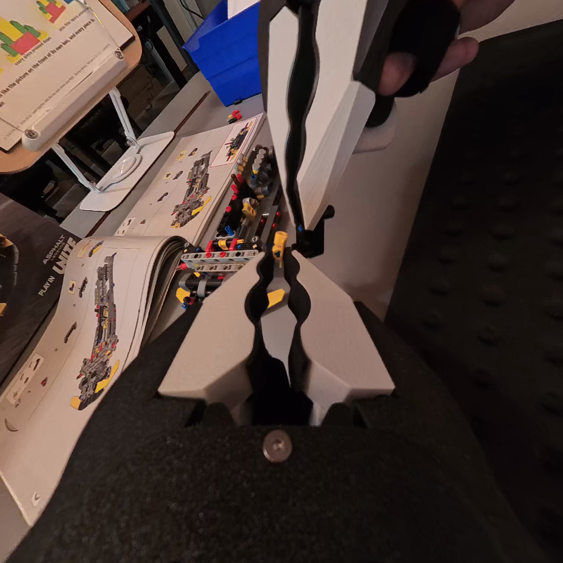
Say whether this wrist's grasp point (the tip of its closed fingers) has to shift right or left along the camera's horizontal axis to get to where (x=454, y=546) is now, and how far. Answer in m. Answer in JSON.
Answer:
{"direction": "right", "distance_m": 0.028}

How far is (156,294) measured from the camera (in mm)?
253

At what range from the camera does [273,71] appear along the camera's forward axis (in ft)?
0.406

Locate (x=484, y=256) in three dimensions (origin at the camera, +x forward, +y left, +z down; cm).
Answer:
(13.7, -11.7, -1.4)

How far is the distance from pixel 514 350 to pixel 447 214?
3.56 inches

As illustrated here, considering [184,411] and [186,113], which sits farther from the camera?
[186,113]

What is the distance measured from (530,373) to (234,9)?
677mm

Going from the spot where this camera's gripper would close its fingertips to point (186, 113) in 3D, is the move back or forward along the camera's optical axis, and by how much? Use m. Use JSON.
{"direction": "forward", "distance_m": 0.394}

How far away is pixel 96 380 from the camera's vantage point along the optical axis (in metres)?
0.237

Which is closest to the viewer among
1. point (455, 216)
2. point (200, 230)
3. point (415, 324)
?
point (415, 324)

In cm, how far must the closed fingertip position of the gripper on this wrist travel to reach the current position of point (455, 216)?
11.8

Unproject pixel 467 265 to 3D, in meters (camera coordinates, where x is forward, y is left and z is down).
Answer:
(0.138, -0.109, -0.009)

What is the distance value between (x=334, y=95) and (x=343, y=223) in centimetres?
12.6

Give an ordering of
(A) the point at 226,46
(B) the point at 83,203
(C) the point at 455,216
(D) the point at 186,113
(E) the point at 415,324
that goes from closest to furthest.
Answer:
(E) the point at 415,324
(C) the point at 455,216
(A) the point at 226,46
(B) the point at 83,203
(D) the point at 186,113

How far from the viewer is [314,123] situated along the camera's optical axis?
0.104 metres

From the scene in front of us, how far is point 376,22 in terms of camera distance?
0.260 ft

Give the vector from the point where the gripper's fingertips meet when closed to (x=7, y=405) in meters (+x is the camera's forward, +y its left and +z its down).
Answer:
(0.124, 0.320, 0.159)

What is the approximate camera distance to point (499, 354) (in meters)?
0.113

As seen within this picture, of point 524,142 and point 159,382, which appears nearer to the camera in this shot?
point 159,382

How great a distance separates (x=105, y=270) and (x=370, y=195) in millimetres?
301

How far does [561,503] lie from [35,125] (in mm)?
575

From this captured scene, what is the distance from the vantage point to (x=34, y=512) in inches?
7.61

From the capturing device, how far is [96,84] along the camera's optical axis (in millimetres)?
363

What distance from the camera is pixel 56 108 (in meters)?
0.333

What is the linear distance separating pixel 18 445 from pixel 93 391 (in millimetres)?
97

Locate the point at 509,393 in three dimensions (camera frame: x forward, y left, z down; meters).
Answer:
(0.106, -0.102, 0.050)

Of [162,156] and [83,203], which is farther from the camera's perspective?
[83,203]
